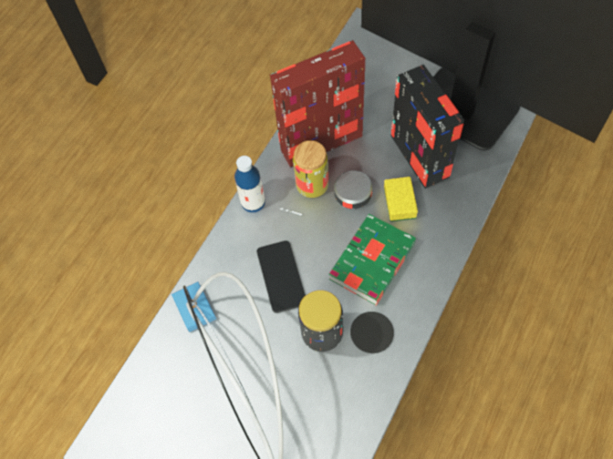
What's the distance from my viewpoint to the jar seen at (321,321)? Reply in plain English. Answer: 4.4 ft from the camera.
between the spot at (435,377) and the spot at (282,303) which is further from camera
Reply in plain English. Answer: I think the spot at (435,377).
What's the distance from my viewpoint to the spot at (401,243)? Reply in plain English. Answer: Depth: 5.0 ft.
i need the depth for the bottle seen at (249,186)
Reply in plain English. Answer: Depth: 5.0 ft.
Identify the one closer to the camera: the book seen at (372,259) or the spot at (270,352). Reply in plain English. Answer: The spot at (270,352), it seems.
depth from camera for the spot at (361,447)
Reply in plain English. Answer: 4.5 ft or so.
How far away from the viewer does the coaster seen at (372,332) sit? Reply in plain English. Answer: The camera is 4.8 ft from the coaster seen at (372,332).
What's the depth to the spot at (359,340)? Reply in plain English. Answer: Somewhere near 4.8 ft.
